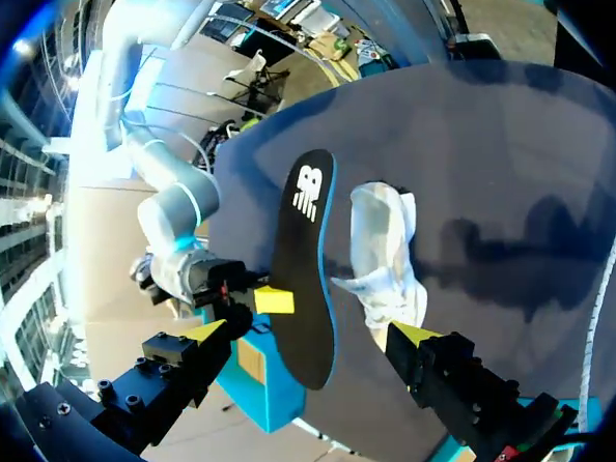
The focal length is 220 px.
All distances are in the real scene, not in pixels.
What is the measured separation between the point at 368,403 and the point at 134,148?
82.7 centimetres

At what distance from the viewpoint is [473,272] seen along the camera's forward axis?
0.275m

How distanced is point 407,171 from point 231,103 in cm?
223.5

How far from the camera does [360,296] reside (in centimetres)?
31.0

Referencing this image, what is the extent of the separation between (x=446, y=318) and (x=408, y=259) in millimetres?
139

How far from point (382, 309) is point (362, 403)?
29.9 centimetres

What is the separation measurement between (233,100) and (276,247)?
7.587 ft

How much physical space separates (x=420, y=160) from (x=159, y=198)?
0.473m

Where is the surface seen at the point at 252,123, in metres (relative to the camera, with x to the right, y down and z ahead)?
(-0.560, -1.093, 1.992)

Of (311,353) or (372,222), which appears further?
(372,222)

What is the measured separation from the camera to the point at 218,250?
2.840ft

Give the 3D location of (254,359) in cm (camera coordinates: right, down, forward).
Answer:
(-18.9, 45.0, 65.8)

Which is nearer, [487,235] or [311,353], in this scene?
[311,353]

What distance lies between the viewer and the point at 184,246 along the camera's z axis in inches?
14.09

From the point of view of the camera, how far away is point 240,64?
1883 mm

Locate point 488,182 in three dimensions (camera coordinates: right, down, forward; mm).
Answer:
(293, -83, 261)

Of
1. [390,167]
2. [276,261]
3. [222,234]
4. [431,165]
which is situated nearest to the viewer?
[276,261]

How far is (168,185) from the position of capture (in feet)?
1.193

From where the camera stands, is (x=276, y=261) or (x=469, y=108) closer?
(x=276, y=261)

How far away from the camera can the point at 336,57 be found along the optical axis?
4.567 feet

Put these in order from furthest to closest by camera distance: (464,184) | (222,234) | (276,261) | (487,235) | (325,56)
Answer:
(325,56) > (222,234) > (464,184) > (487,235) > (276,261)

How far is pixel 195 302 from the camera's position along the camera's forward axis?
21.6cm

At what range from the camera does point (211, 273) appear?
25.7cm
